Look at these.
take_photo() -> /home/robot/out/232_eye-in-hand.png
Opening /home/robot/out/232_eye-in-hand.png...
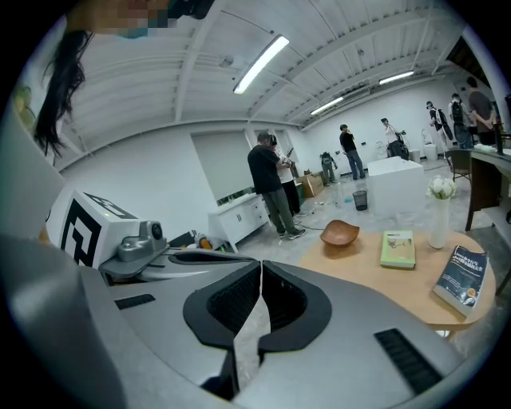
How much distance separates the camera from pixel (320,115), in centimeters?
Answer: 387
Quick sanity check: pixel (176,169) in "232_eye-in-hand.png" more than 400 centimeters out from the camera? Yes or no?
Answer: no
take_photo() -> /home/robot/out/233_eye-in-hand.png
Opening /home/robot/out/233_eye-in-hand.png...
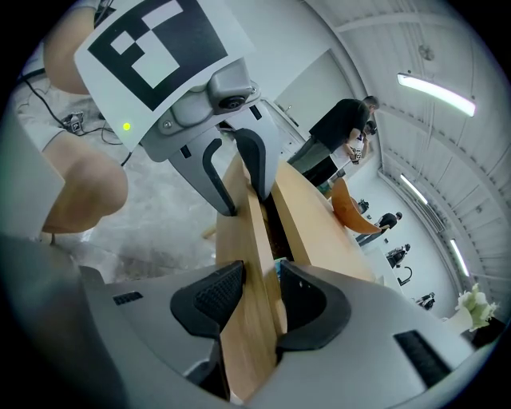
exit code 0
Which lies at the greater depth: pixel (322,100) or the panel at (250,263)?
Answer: pixel (322,100)
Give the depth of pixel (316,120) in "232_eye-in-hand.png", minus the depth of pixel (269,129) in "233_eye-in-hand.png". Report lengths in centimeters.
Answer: 391
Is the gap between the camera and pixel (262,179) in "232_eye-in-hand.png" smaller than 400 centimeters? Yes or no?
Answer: yes
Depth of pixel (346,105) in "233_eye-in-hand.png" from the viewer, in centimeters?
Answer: 91
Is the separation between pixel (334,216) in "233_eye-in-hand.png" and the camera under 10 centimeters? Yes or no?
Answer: no
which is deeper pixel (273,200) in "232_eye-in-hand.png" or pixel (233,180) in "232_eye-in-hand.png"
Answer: pixel (233,180) in "232_eye-in-hand.png"
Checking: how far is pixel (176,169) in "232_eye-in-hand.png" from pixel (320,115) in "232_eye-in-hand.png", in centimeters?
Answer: 522
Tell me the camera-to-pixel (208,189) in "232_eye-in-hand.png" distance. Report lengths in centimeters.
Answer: 228
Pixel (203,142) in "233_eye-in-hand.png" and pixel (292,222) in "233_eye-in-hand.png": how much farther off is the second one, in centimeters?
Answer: 5
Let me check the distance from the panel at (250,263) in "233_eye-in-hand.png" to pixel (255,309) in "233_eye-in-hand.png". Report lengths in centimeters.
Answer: 5
